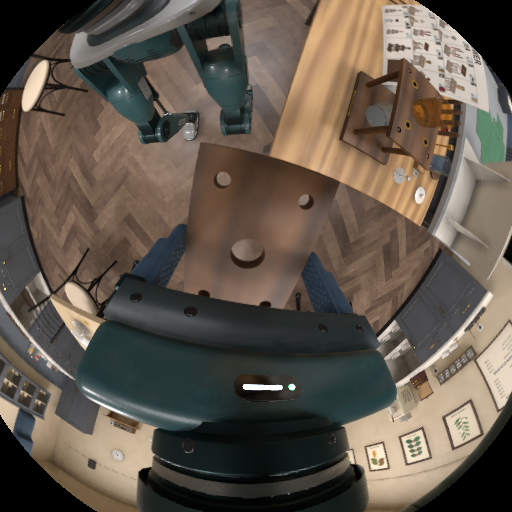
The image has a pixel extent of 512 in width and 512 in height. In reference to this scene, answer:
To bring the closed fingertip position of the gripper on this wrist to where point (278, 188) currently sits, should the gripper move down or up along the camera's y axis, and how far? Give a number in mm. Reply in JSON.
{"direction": "up", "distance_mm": 38}

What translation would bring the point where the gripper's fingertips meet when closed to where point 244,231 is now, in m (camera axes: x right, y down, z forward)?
(-0.001, -0.011, -0.020)

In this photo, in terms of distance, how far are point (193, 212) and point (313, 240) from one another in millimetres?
93

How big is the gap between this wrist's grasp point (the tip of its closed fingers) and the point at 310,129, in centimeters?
36.7

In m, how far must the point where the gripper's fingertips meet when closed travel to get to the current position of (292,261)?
0.04

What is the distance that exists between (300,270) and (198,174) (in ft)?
0.36

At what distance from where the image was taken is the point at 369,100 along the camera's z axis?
26.3cm

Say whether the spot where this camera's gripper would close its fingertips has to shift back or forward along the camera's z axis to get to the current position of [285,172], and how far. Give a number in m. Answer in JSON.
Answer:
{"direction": "back", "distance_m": 0.042}

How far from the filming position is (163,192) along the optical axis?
3.498ft

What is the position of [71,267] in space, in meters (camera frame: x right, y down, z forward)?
(-2.168, 0.135, 1.341)

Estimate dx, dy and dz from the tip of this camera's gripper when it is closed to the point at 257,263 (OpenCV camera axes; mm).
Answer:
(8, 13, -1)

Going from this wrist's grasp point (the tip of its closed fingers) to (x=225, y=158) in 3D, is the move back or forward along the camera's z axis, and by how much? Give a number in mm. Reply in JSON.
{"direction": "back", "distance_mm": 48}

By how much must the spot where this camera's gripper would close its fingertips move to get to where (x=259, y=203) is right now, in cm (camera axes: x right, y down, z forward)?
(0.9, -2.9, -3.1)

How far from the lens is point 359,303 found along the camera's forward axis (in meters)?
1.73

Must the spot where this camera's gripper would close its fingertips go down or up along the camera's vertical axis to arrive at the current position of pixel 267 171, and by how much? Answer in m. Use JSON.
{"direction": "up", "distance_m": 0.048}

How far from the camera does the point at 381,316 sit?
192.4cm

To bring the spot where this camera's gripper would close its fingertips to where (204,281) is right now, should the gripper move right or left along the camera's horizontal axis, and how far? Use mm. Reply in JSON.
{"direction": "left", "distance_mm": 38}

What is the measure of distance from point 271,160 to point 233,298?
0.12 meters

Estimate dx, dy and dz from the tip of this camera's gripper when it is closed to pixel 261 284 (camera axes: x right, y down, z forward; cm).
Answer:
(1.2, 3.2, 0.7)

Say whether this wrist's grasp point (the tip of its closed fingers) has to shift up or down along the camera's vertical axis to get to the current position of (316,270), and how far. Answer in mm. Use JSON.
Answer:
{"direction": "down", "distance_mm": 18}
